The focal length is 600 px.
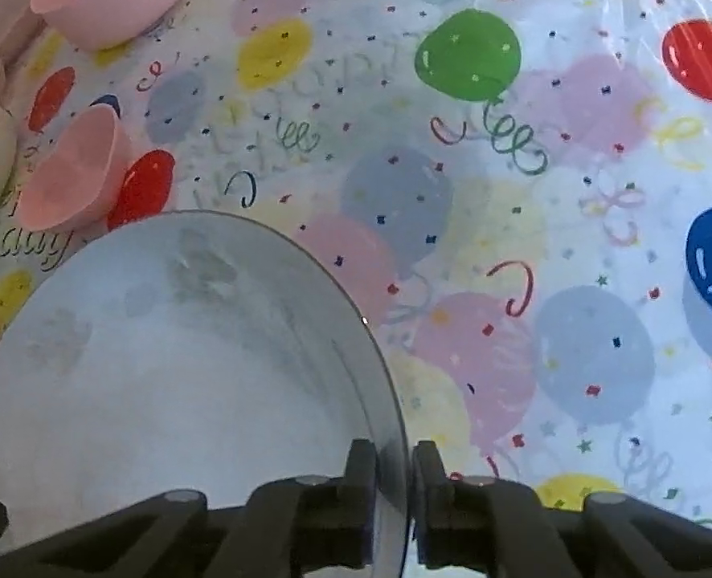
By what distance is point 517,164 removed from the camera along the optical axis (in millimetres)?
213

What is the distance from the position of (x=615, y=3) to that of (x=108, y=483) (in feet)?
0.930

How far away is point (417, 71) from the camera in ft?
0.809

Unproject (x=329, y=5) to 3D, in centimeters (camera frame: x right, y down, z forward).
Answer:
(-1.6, -14.7, 28.6)

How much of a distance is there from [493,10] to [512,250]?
12.2 centimetres

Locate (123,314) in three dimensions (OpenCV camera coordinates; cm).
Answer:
(-8.4, 0.8, 20.4)

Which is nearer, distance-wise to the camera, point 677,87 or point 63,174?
point 677,87

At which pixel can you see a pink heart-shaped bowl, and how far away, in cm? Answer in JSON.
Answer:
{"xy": [76, 168], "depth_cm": 30.2}

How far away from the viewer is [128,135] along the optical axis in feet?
1.000

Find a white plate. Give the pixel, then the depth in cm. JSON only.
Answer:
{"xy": [163, 376], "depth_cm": 19.8}

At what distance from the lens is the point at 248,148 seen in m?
0.266

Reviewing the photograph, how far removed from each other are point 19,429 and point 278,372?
0.378 feet

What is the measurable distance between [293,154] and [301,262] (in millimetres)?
97

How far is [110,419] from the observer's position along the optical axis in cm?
20.1

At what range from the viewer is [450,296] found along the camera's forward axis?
204 mm

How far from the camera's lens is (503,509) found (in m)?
0.085

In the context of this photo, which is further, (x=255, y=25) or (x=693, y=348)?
(x=255, y=25)

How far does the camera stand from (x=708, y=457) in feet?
0.500
